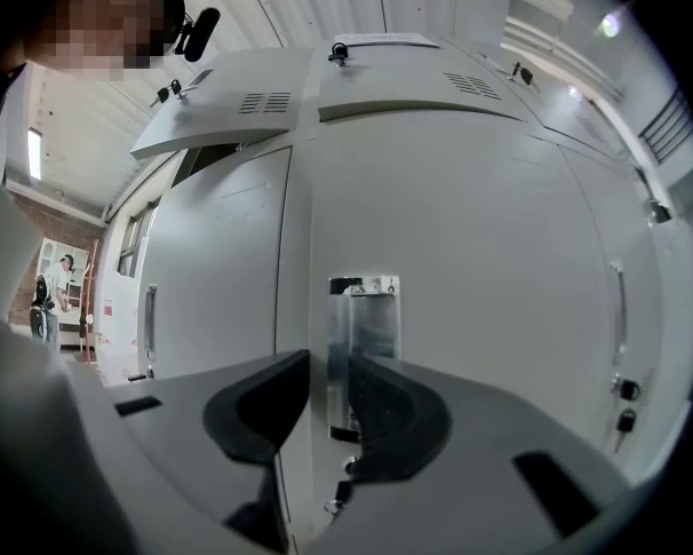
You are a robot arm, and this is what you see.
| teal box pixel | No teal box in this image |
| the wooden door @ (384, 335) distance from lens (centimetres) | Not in view |
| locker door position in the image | (491, 264) |
